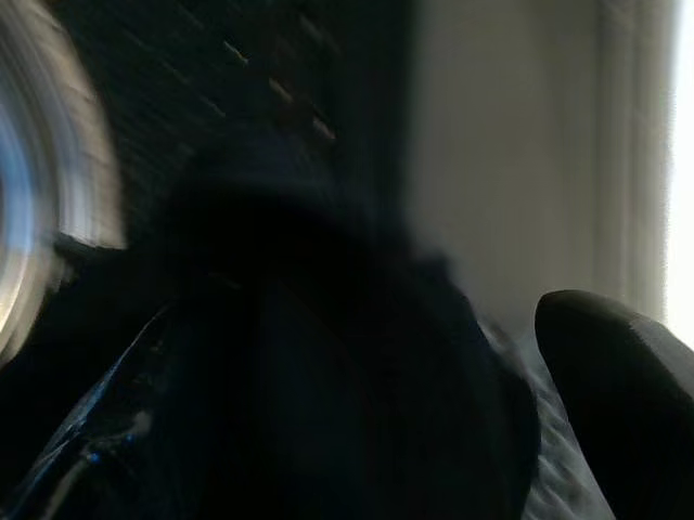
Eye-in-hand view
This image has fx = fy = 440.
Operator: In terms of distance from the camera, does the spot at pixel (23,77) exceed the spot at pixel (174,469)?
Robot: Yep.
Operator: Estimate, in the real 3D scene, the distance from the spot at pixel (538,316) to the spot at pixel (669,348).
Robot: 1.2 inches.
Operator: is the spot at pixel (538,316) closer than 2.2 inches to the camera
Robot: Nope.
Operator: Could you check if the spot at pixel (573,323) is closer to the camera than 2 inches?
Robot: Nope.
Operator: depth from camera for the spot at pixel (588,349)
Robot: 3.1 inches.
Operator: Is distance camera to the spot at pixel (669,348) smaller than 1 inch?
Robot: Nope.
